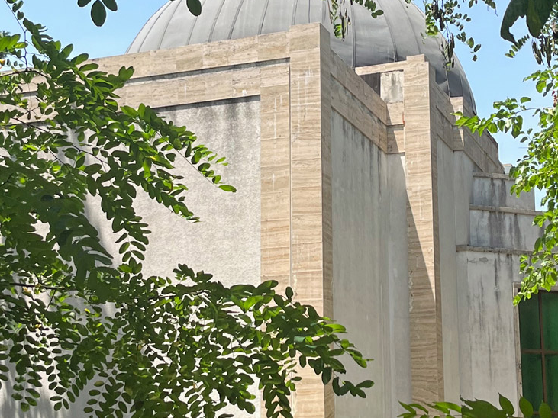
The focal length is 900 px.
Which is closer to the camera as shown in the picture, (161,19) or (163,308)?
(163,308)

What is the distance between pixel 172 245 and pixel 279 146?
2.20 meters

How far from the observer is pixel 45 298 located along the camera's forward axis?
13395mm

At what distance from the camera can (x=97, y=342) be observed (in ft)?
16.4

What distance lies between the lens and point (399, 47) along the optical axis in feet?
60.0

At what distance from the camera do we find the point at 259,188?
42.3 ft

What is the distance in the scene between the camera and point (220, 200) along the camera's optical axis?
13.1 metres

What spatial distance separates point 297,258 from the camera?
12.4 metres

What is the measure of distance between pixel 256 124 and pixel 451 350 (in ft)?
19.5

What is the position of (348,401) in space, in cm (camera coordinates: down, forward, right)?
(280, 1311, 101)

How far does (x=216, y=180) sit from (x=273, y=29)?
12.6 metres

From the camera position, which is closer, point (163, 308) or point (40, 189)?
point (40, 189)

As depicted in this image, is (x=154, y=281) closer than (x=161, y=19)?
Yes

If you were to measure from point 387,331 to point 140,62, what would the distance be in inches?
233

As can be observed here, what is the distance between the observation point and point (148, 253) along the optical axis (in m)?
13.6

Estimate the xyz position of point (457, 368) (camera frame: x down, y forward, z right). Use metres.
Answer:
(2.93, 16.49, 3.27)

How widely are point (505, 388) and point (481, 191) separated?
13.7 ft

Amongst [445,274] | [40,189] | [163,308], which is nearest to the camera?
[40,189]

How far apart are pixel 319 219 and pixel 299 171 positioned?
0.76m

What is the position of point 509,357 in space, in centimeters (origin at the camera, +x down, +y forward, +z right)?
(273, 1653, 423)

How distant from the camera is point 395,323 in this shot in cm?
1517

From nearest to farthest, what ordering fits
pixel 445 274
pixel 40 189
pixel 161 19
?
pixel 40 189 → pixel 445 274 → pixel 161 19

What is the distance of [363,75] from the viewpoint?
53.4 ft
